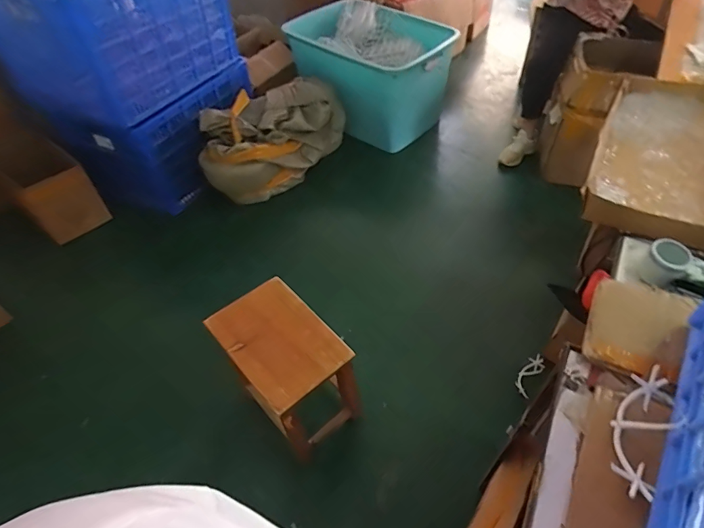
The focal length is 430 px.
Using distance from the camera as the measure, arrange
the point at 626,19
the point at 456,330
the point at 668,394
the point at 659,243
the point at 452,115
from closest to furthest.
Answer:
the point at 668,394, the point at 659,243, the point at 456,330, the point at 626,19, the point at 452,115

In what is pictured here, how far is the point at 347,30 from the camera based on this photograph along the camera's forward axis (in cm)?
189.8

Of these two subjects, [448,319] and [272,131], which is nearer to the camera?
[448,319]

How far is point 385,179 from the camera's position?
1953 millimetres

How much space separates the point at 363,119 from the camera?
1.827 meters

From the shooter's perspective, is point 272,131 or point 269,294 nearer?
point 269,294

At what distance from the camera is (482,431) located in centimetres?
112.7

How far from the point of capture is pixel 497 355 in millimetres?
1241

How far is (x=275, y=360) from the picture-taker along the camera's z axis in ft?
3.132

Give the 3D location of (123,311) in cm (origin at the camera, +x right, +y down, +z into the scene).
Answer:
(-88.8, 18.7, 179.9)

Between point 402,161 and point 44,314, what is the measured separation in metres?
1.515

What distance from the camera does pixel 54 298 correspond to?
1687mm

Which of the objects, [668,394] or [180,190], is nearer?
[668,394]

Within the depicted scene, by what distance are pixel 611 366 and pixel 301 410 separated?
78.4 centimetres

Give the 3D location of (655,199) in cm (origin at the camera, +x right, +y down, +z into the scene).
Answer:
(54.9, -11.6, 72.3)

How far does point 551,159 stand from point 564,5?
1.967 ft

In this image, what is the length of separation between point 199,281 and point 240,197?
402mm

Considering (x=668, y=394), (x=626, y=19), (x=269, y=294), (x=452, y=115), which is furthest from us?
(x=452, y=115)

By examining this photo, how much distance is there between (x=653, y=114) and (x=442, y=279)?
2.319 feet

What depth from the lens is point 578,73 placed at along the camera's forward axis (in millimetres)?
1453

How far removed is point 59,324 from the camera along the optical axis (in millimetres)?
1714

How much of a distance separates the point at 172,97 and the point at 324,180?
0.626 m

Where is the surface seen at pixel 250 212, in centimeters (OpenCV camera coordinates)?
(-41.4, -21.4, 183.7)
